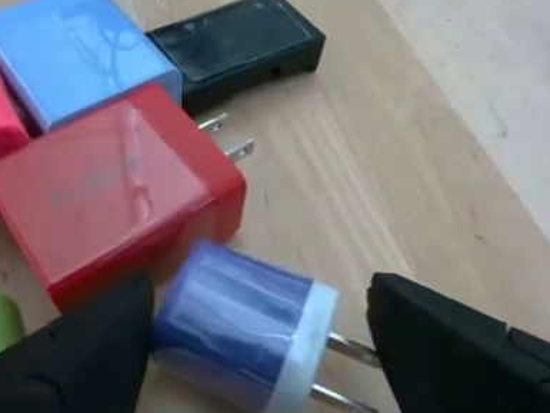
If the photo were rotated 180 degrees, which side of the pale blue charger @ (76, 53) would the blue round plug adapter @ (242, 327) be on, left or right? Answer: left
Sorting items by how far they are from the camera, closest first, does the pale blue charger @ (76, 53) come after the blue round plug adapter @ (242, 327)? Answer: yes
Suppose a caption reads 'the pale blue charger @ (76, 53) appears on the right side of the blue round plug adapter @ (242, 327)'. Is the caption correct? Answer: no
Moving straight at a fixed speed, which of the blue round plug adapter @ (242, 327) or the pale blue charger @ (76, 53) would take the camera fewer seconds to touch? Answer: the blue round plug adapter
